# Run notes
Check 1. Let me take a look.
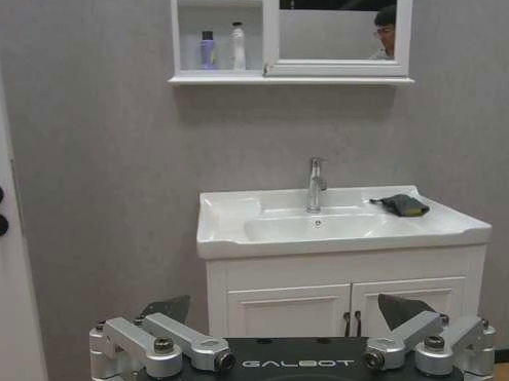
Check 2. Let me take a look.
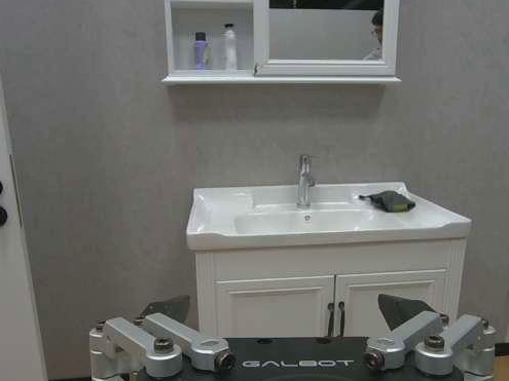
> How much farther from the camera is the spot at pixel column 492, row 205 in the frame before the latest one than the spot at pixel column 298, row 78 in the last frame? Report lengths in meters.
0.23 m
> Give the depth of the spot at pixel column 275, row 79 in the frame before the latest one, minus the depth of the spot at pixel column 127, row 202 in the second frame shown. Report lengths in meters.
-0.20 m
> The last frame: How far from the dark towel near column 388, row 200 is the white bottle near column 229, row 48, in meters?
0.74 m
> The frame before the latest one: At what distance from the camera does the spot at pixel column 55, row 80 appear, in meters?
1.33 m
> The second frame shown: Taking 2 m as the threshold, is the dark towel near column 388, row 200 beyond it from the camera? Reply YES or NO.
NO
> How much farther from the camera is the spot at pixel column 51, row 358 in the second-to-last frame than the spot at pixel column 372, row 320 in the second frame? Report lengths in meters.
0.33 m
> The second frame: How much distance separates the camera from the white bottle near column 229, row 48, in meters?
1.35 m
